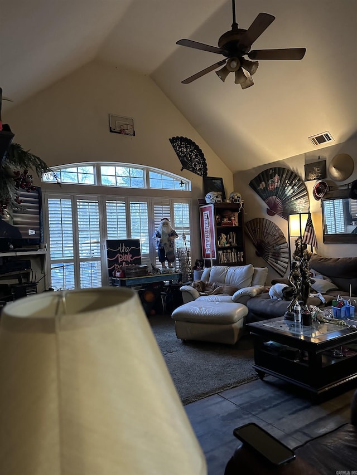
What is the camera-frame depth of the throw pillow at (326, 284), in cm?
424.6
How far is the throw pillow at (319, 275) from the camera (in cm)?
457.0
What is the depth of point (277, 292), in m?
4.098
